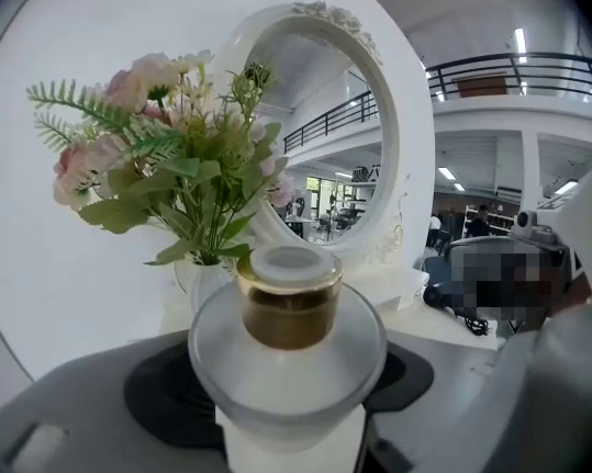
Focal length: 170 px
what is distance between the surface at (148, 314) and the surface at (171, 316)
No need to be exact.
5 cm
I'd like to know the distance between the surface at (413, 168) and the surface at (151, 304).
A. 174 cm B. 81 cm C. 803 cm D. 374 cm
B.
Along the viewing direction, how far away is the surface at (413, 168)?
A. 24 cm B. 50 cm
B.
At what distance from the camera does the surface at (350, 120) appear?
A. 343 cm B. 728 cm
A.
Looking at this photo, what's the depth of the surface at (148, 314)?
A. 22 cm B. 10 cm
A.
Which is the more faraway one, the surface at (331, 134) or the surface at (151, 304)?
A. the surface at (331, 134) B. the surface at (151, 304)
A.
What's the camera depth reading for the surface at (353, 154)?
A. 722 cm B. 185 cm C. 366 cm
C.
Where along the depth axis is the surface at (171, 316), counting from the camera?
A. 11 cm B. 22 cm C. 16 cm
B.
